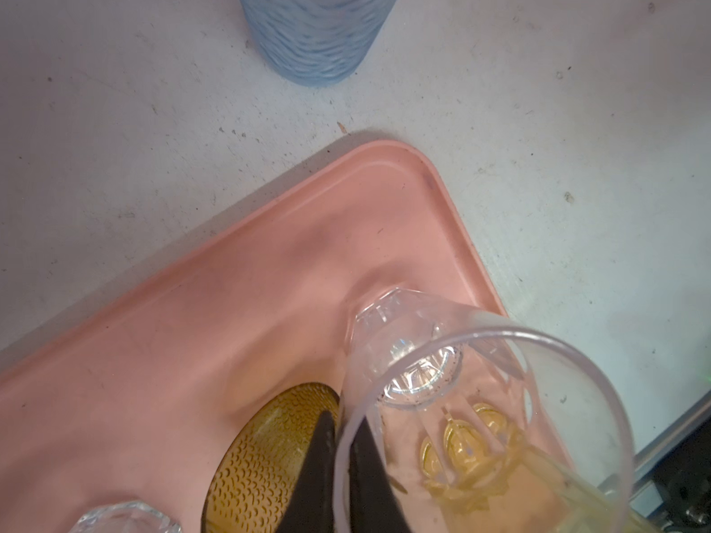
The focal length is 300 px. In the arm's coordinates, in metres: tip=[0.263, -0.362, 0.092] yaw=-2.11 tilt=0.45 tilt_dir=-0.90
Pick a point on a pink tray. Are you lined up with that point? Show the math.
Pink tray: pixel (112, 420)
Where the gripper would land: (314, 349)
Gap right in the image ≈ -0.107 m
Gap up in the image ≈ -0.030 m
Image right, in the arm's axes = (cos(yaw), sin(yaw)) = (cos(-2.11), sin(-2.11)) = (-0.513, -0.858)
Image up, in the arm's axes = (-sin(yaw), cos(yaw)) = (0.858, -0.513)
Move = gap right × image right + gap up × image up = -0.107 × (-0.513, -0.858) + (-0.030) × (0.858, -0.513) = (0.029, 0.107) m
Goal = tip + move = (0.263, -0.362) + (0.029, 0.107) = (0.292, -0.255) m
Distance to move = √(0.029² + 0.107²) = 0.111 m
Lined up (within 0.02 m)? 0.111 ≥ 0.02, so no
